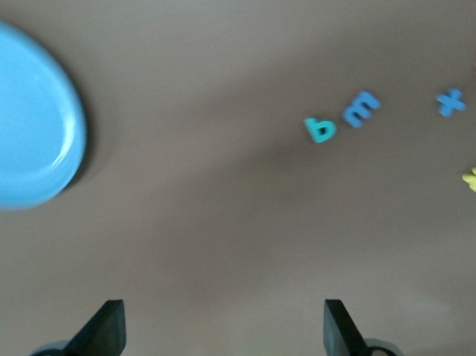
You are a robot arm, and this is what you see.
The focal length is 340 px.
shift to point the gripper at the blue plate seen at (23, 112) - Left: 23.0 centimetres and up: 11.7 centimetres
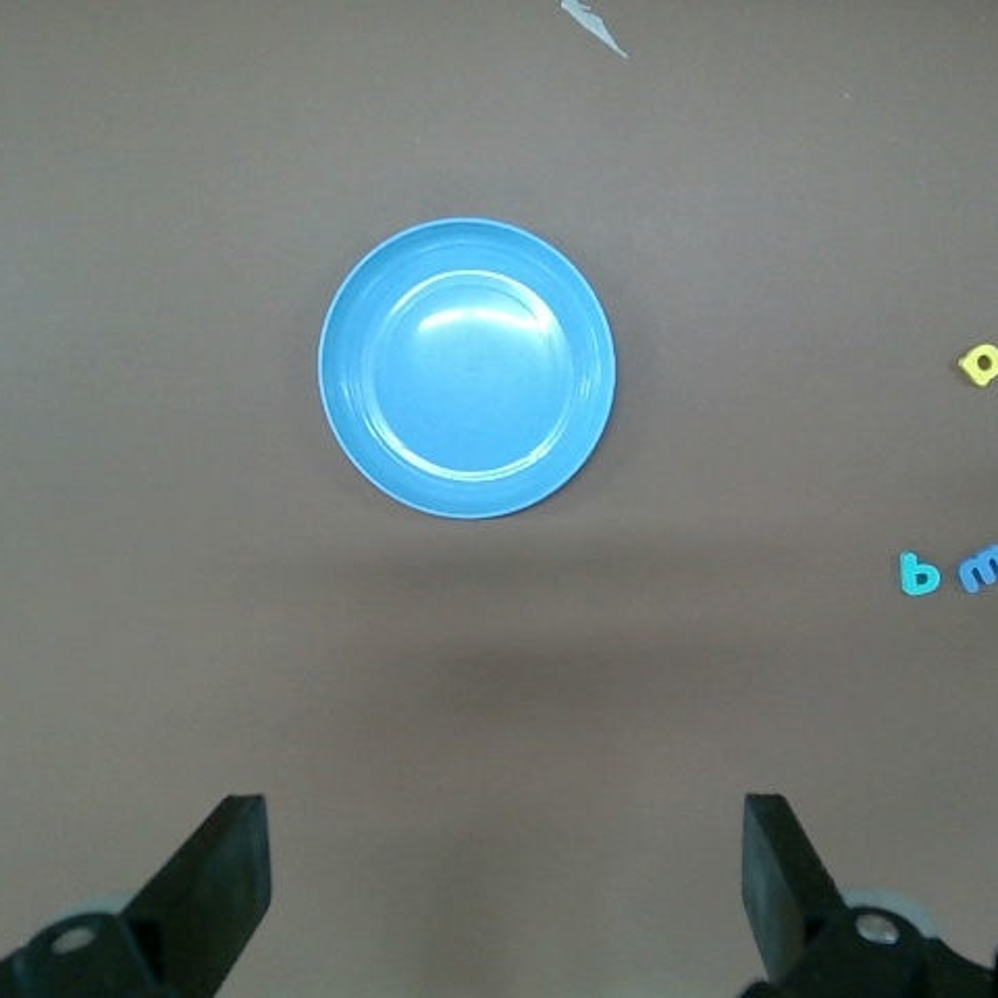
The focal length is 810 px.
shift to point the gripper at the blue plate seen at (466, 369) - Left: 5.4 centimetres and up: 12.3 centimetres
